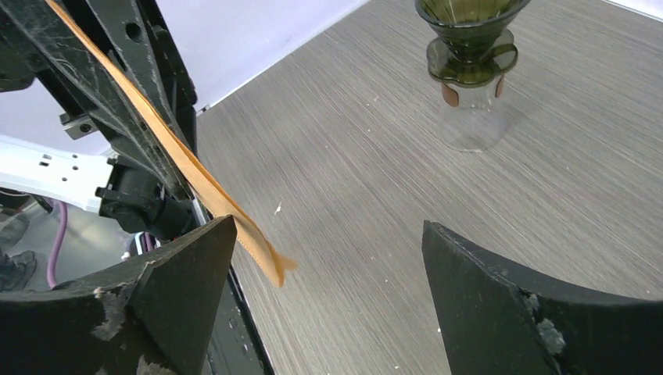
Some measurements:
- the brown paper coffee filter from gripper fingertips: 50 mm
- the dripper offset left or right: right 143 mm
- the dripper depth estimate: 338 mm
